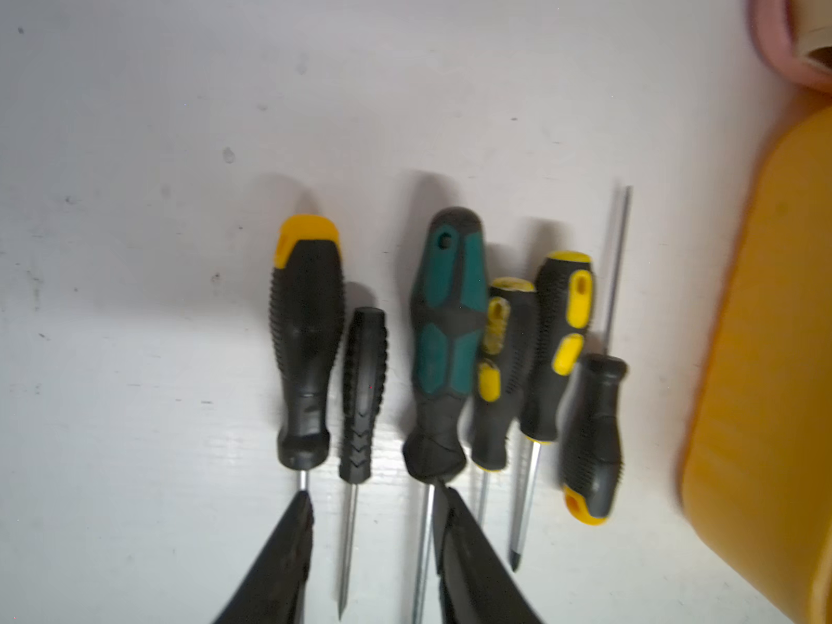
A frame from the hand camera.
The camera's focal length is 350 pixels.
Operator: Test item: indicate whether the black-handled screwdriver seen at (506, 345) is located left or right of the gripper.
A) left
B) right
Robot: B
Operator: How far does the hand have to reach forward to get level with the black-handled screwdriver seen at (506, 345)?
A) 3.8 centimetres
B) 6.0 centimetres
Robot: B
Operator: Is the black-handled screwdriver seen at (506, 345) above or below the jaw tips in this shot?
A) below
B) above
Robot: B
